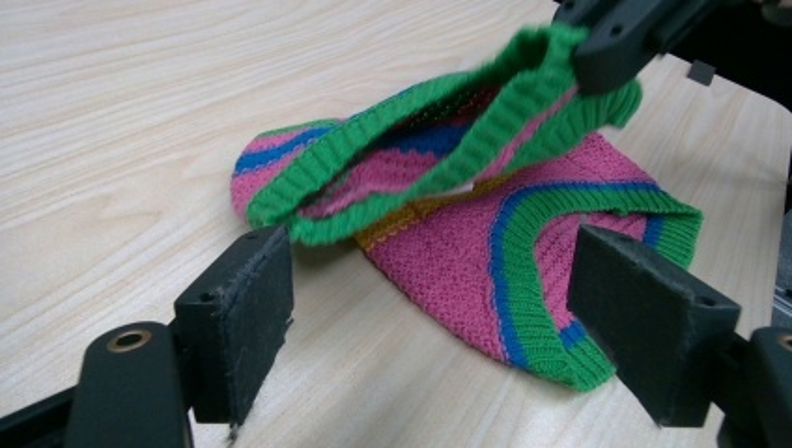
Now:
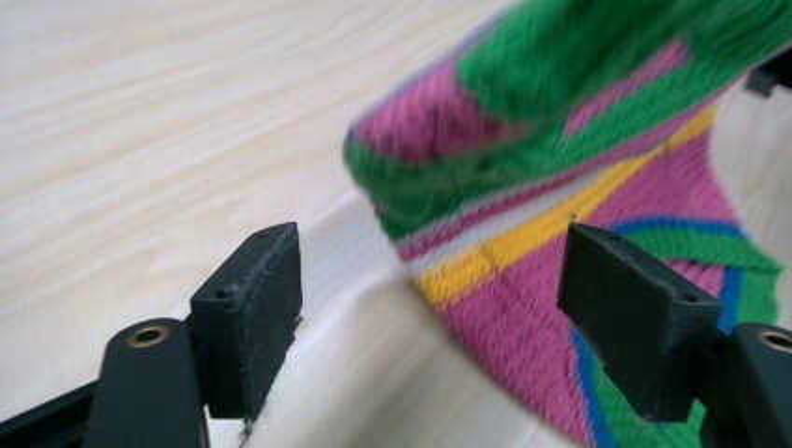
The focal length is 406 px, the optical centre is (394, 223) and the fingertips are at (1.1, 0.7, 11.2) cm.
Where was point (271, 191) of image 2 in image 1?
[226, 148]
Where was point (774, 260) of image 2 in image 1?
[689, 206]
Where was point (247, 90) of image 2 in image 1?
[209, 62]
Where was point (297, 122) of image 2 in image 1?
[256, 91]
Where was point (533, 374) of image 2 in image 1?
[453, 300]
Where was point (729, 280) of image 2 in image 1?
[651, 225]
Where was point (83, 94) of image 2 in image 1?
[44, 60]
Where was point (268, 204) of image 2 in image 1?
[222, 160]
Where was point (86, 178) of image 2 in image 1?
[45, 133]
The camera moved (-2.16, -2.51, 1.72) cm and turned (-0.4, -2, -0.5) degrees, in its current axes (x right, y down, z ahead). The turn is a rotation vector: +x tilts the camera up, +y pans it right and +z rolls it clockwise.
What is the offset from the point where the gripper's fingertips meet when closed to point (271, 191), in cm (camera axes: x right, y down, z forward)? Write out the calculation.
In image 1: (226, 148)
Lens distortion: small
Without the rotation = (226, 148) rotated by (0.4, 2, 0.5) degrees = (243, 145)
Shift in y = 145 - 191 = -46 px
Pixels from centre = 145 - 223 = -78 px
Depth = (focal length · move down - pixels from centre · move ahead) / shift = (406 · (-2.51) - (-78) · 1.72) / (-46) = (-1019.06 - (-134.16)) / (-46) = -884.9 / (-46) = 19.2 cm
Right of the camera = (x - centre x) · depth / focal length = (271 - 394) · 19.2 / 406 = -5.8 cm
Down from the camera = (y - centre y) · depth / focal length = (191 - 223) · 19.2 / 406 = -1.5 cm
From the fingertips = (right, down, depth) - fingertips = (-5.8, -1.5, 19.2) - (1.1, 0.7, 11.2) = (-6.9, -2.2, 8.0) cm
Would closing now pinch that exact spot? no
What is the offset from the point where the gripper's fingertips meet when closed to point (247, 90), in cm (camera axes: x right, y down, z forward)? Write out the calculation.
In image 1: (209, 62)
Lens distortion: small
Without the rotation = (209, 62) rotated by (0.4, 2, 0.5) degrees = (227, 60)
Shift in y = 60 - 90 = -30 px
Pixels from centre = 60 - 223 = -163 px
Depth = (focal length · move down - pixels from centre · move ahead) / shift = (406 · (-2.51) - (-163) · 1.72) / (-30) = (-1019.06 - (-280.36)) / (-30) = -738.7 / (-30) = 24.6 cm
Right of the camera = (x - centre x) · depth / focal length = (247 - 394) · 24.6 / 406 = -8.9 cm
Down from the camera = (y - centre y) · depth / focal length = (90 - 223) · 24.6 / 406 = -8.1 cm
From the fingertips = (right, down, depth) - fingertips = (-8.9, -8.1, 24.6) - (1.1, 0.7, 11.2) = (-10.0, -8.8, 13.4) cm
Would closing now pinch that exact spot? no
